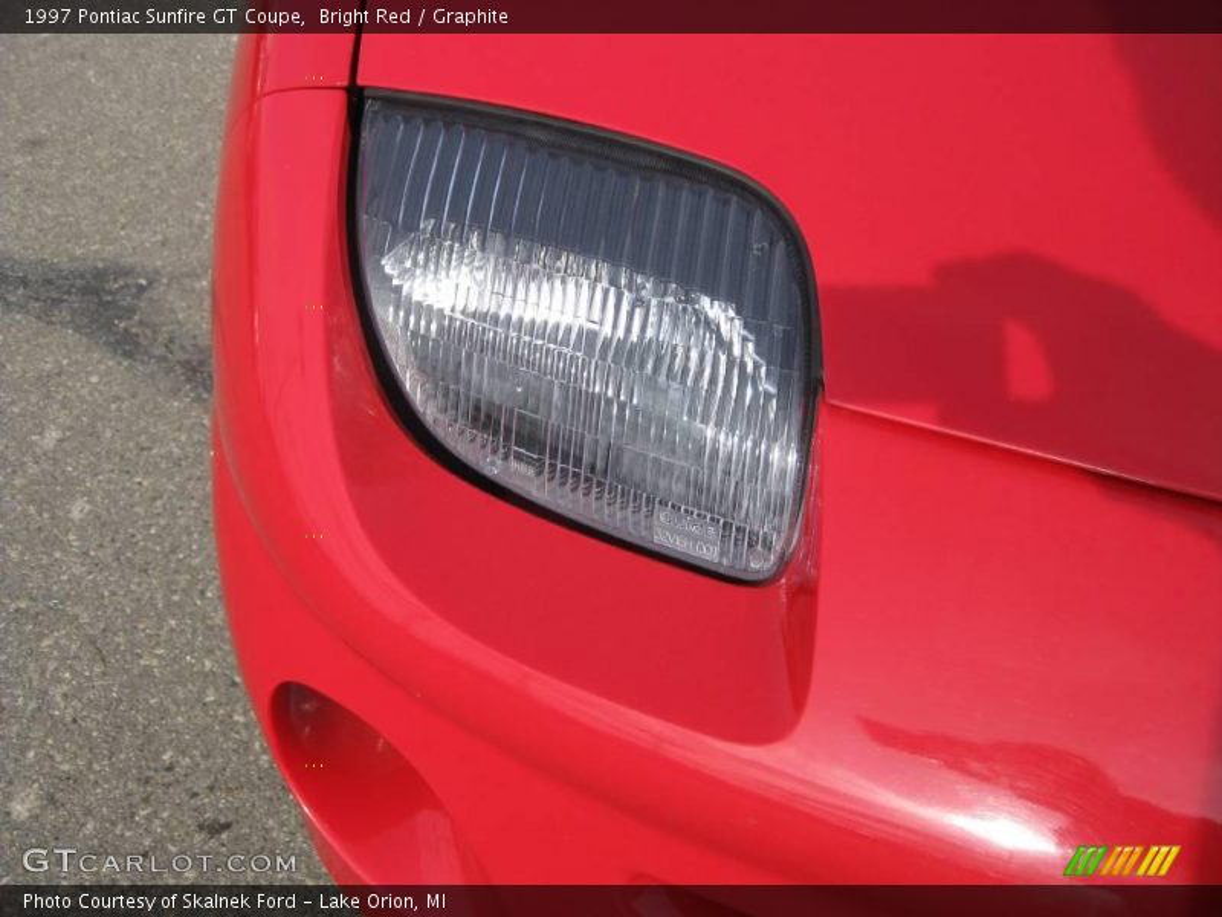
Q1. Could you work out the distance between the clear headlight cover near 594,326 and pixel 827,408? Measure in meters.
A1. My estimate is 0.139 m.

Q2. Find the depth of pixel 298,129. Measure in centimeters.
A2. 114.7 cm or so.

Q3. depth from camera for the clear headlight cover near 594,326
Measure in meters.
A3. I'd say 1.124 m.

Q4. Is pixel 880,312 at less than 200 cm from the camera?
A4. Yes

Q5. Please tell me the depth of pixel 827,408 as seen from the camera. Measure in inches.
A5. Approximately 43.1 in.

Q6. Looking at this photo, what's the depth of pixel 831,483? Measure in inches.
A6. The depth is 42.3 in.

